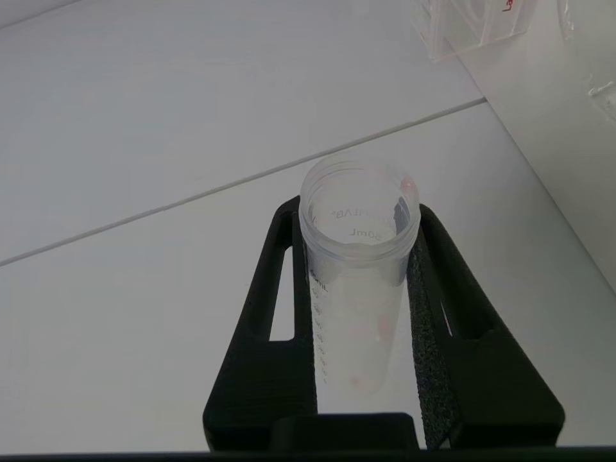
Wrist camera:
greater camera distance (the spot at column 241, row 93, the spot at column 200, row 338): spot at column 241, row 93
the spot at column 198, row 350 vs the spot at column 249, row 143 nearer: spot at column 198, row 350
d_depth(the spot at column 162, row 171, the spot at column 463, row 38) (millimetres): 130
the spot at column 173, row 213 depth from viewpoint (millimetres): 394
